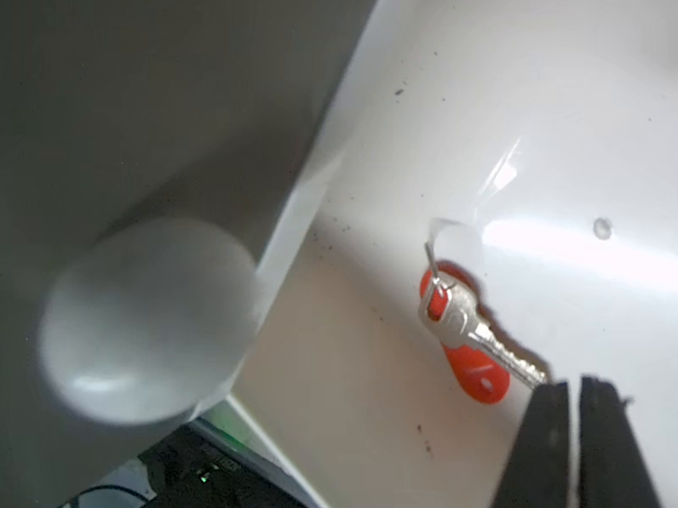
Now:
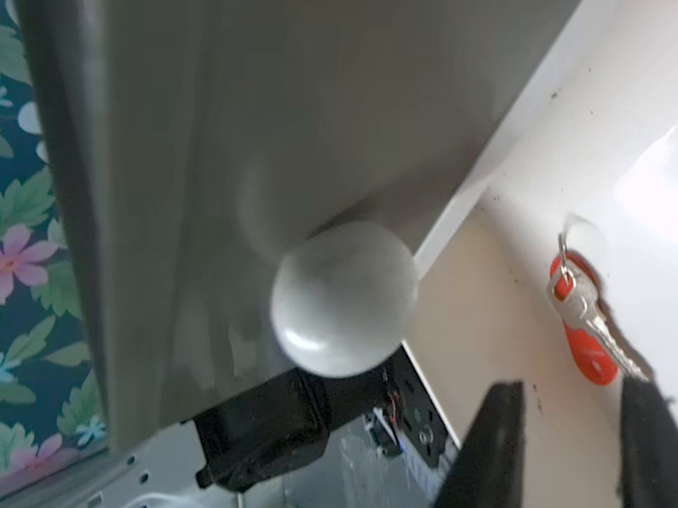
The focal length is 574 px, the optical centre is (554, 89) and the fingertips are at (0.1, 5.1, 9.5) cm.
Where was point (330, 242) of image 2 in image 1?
[123, 243]
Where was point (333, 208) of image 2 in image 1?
[122, 204]
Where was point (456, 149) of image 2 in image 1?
[285, 111]
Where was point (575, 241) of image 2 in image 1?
[444, 249]
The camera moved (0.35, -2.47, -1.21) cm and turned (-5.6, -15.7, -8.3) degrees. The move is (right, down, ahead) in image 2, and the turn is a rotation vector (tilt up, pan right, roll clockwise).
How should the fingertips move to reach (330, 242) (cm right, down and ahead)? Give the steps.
In image 1: (123, 243)
Lens distortion: small
Without the rotation = (123, 243) rotated by (5.6, 15.7, 8.3) degrees = (325, 123)
Shift in y = 123 - 242 = -119 px
Pixels from centre = 123 - 89 = 34 px
Depth = (focal length * move down - pixels from centre * move ahead) / shift = (574 * (-2.47) - 34 * (-1.21)) / (-119) = (-1417.78 - (-41.14)) / (-119) = -1376.64 / (-119) = 11.6 cm
Right of the camera ≈ -4.6 cm
Down from the camera ≈ 2.9 cm
Offset = (right, down, depth) - fingertips = (-4.6, 2.9, 11.6) - (0.1, 5.1, 9.5) = (-4.7, -2.2, 2.1) cm
Would closing now pinch that exact spot? no
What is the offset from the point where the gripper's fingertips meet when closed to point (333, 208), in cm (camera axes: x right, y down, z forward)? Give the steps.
In image 1: (122, 204)
Lens distortion: small
Without the rotation = (122, 204) rotated by (5.6, 15.7, 8.3) degrees = (327, 91)
Shift in y = 91 - 208 = -117 px
Pixels from centre = 91 - 89 = 2 px
Depth = (focal length * move down - pixels from centre * move ahead) / shift = (574 * (-2.47) - 2 * (-1.21)) / (-117) = (-1417.78 - (-2.42)) / (-117) = -1415.36 / (-117) = 12.1 cm
Right of the camera = (x - centre x) * depth / focal length = (333 - 554) * 12.1 / 574 = -4.7 cm
Down from the camera = (y - centre y) * depth / focal length = (208 - 89) * 12.1 / 574 = 2.5 cm
Offset = (right, down, depth) - fingertips = (-4.7, 2.5, 12.1) - (0.1, 5.1, 9.5) = (-4.8, -2.6, 2.6) cm
Would closing now pinch that exact spot? no
